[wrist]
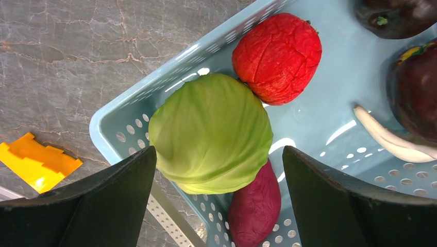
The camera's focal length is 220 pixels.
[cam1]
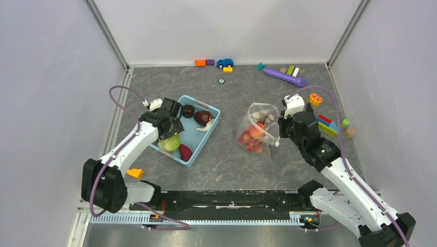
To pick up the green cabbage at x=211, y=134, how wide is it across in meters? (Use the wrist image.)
0.087 m
